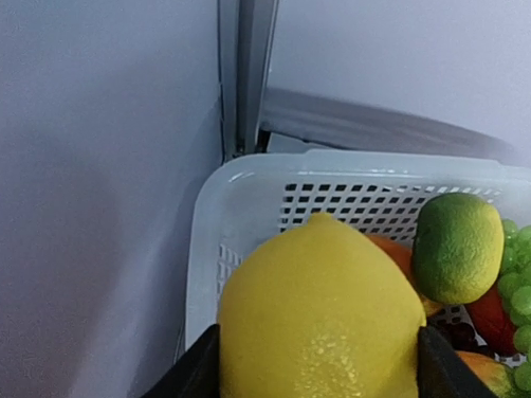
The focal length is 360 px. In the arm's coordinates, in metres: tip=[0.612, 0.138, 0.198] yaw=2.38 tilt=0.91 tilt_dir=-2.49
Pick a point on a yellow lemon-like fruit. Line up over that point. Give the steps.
Yellow lemon-like fruit: at (321, 313)
Where the gripper would land: (320, 345)
Offset right in the image ≈ -0.005 m
Offset up in the image ≈ 0.009 m
Image right, in the arm's axes = (cos(yaw), sin(yaw)) = (cos(2.38), sin(2.38)) = (-0.724, 0.690)
Image up, in the arm's axes = (-sin(yaw), cos(yaw)) = (-0.690, -0.724)
Move = offset right × image right + offset up × image up = -0.005 × (-0.724, 0.690) + 0.009 × (-0.690, -0.724) = (-0.003, -0.010) m
Target = tip + move = (0.612, 0.138) + (-0.003, -0.010) = (0.609, 0.128) m
Length of the move = √((-0.003)² + (-0.010)²) = 0.010 m
Already lined up (within 0.02 m)? 0.010 < 0.02, so yes
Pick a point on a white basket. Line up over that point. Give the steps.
White basket: at (261, 195)
Where the gripper would land: (320, 345)
Offset right in the image ≈ -0.017 m
Offset up in the image ≈ 0.082 m
Image right, in the arm's axes = (cos(yaw), sin(yaw)) = (cos(2.38), sin(2.38)) = (-0.724, 0.690)
Image up, in the arm's axes = (-sin(yaw), cos(yaw)) = (-0.690, -0.724)
Move = offset right × image right + offset up × image up = -0.017 × (-0.724, 0.690) + 0.082 × (-0.690, -0.724) = (-0.044, -0.071) m
Target = tip + move = (0.612, 0.138) + (-0.044, -0.071) = (0.568, 0.067) m
Length of the move = √((-0.044)² + (-0.071)²) = 0.084 m
Already lined up (within 0.02 m)? 0.084 ≥ 0.02, so no
